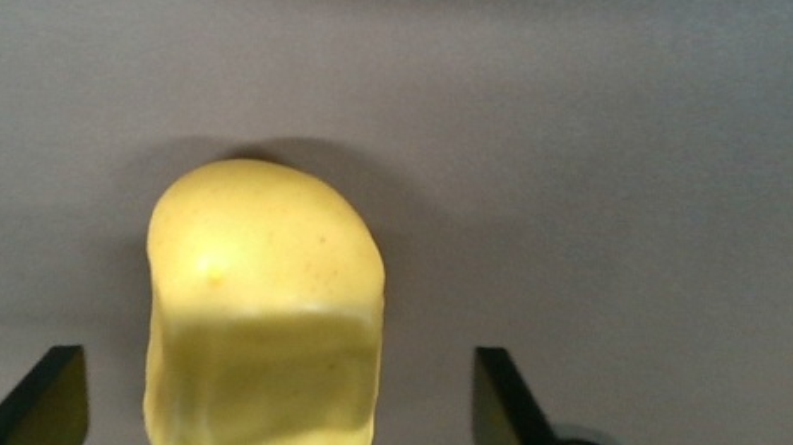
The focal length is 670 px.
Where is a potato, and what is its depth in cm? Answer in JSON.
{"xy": [266, 262], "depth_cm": 13.5}
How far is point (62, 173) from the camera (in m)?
0.159
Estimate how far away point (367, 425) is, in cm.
15.2
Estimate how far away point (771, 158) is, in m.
0.154
